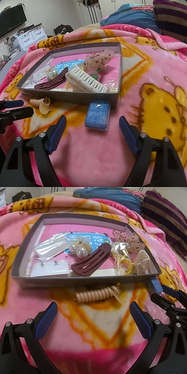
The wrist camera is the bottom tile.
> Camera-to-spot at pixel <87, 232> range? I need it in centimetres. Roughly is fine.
~22 centimetres
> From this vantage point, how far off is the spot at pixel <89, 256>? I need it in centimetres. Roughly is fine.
~17 centimetres
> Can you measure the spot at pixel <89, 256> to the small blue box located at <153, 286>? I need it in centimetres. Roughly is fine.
~15 centimetres
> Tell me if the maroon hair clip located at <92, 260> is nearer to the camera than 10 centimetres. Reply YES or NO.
NO
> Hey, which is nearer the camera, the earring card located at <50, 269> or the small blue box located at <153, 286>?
the earring card
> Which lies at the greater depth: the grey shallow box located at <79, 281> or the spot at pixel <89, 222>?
the spot at pixel <89, 222>
